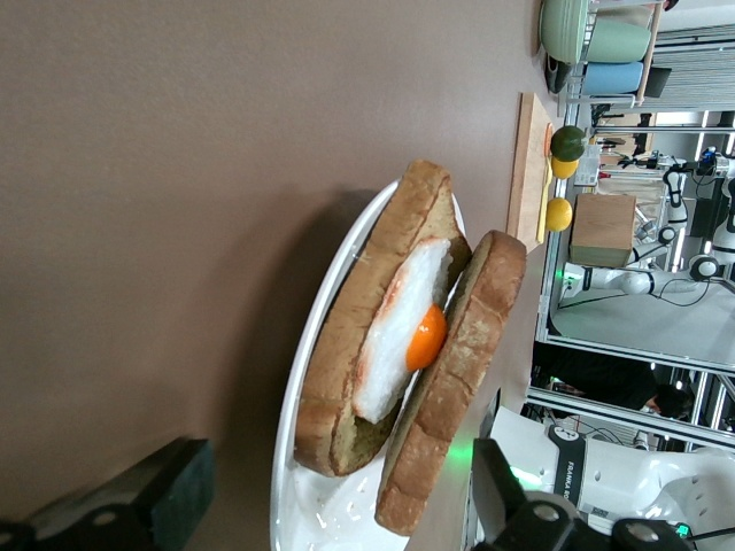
Q1. How far does the TCP still need to travel forward to reach the level of the egg slice? Tell me briefly.
A1. 24 millimeters or so.

Q2. How far does the TCP still need to travel forward to reach the level of the plate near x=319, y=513? Tell me briefly.
A2. 27 millimeters or so.

Q3. hmm, the plate... left of my hand or right? Tell me briefly.
A3. Should be left.

